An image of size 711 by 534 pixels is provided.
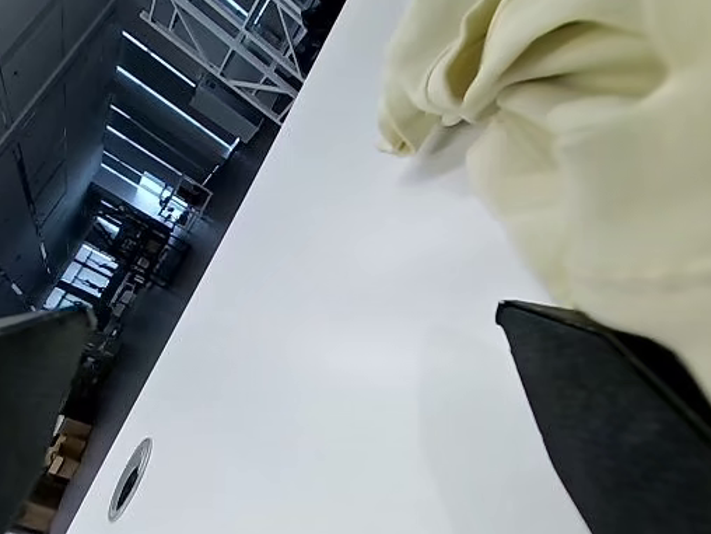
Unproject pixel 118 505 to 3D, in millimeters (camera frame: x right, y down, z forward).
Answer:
(-183, 184, 301)

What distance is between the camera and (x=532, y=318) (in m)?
0.079

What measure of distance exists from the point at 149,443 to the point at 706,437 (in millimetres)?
355

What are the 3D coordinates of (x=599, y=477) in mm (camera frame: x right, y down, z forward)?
(37, 32, 64)

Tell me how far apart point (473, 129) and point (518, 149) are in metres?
0.032

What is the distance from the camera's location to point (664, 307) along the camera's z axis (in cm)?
6.4

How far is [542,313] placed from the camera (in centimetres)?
7.7

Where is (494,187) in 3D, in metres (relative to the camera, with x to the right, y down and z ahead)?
(0.043, -0.024, 0.138)

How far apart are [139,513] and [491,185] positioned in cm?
29.9

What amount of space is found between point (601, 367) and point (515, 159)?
0.087 m

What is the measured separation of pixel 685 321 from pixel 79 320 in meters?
0.107

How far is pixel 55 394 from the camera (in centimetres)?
7.7

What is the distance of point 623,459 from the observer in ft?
0.193

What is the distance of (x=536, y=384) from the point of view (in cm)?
8.8

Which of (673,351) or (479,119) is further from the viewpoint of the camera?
(479,119)

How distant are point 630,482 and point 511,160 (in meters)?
0.100

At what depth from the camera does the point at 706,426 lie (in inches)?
1.95

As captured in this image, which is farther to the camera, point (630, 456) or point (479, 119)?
point (479, 119)

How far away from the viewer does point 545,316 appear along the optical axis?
7.7 centimetres

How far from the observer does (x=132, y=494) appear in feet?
0.961
